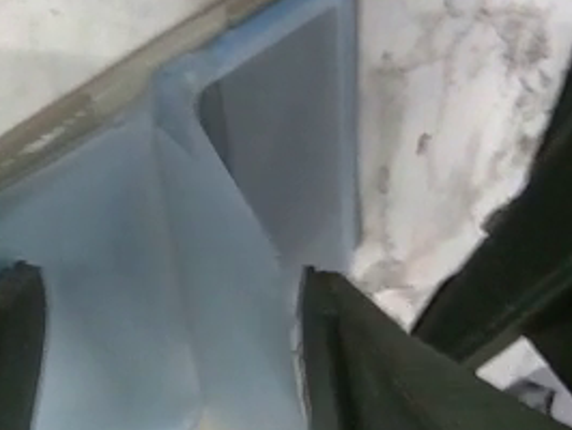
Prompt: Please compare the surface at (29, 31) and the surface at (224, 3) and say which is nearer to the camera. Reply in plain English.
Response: The surface at (29, 31) is closest.

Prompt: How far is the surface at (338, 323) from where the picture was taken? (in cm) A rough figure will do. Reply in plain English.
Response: 11 centimeters, roughly.

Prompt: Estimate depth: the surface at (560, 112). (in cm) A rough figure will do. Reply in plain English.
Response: 50 centimeters.

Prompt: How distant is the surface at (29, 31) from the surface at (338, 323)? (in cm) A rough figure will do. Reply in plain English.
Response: Looks like 7 centimeters.

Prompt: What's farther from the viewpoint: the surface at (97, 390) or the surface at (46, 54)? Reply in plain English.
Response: Farther: the surface at (97, 390)

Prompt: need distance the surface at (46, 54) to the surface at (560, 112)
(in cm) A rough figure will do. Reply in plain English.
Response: Close to 41 centimeters.

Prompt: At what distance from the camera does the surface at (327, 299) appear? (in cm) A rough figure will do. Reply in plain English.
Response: Roughly 12 centimeters.

